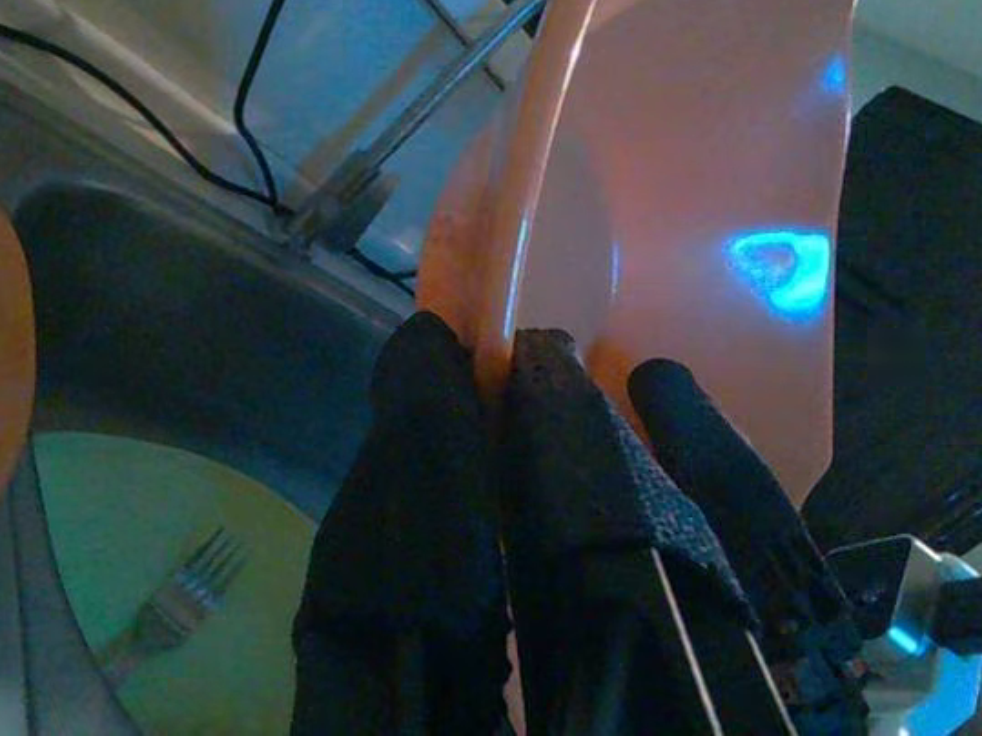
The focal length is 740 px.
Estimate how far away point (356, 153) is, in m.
0.531
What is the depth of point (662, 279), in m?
0.217
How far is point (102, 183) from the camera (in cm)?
39.8
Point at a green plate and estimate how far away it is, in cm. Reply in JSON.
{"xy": [246, 636], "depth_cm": 37.6}
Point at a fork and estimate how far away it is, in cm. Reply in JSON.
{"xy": [184, 592], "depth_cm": 37.2}
